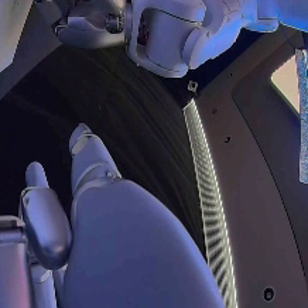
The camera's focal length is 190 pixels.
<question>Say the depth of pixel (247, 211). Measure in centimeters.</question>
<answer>162.5cm</answer>
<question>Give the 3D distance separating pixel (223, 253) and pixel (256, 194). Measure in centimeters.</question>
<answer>52.8cm</answer>
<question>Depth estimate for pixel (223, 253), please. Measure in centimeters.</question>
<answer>150.6cm</answer>
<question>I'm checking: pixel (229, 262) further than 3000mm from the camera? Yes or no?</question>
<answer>no</answer>
